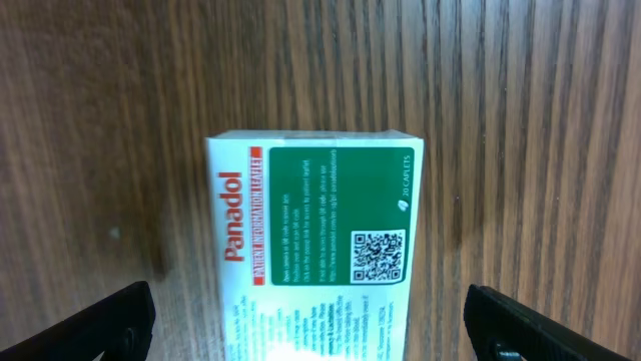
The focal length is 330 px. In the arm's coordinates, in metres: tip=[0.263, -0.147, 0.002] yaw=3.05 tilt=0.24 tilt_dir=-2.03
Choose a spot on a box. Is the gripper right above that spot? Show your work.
Box: pixel (314, 190)
Where the gripper would land: (316, 298)
Error right in the image ~ -0.002 m
Error up in the image ~ 0.035 m
Image right, in the arm's axes = (cos(yaw), sin(yaw)) = (cos(3.05), sin(3.05)) = (-0.996, 0.091)
Image up, in the arm's axes = (-sin(yaw), cos(yaw)) = (-0.091, -0.996)
Move = error right * image right + error up * image up = -0.002 * (-0.996, 0.091) + 0.035 * (-0.091, -0.996) = (-0.001, -0.035) m
New position = tip + move = (0.263, -0.147) + (-0.001, -0.035) = (0.262, -0.182) m
Length of the move = sqrt((-0.001)**2 + (-0.035)**2) = 0.035 m
Lined up (within 0.02 m)? 0.035 >= 0.02, so no
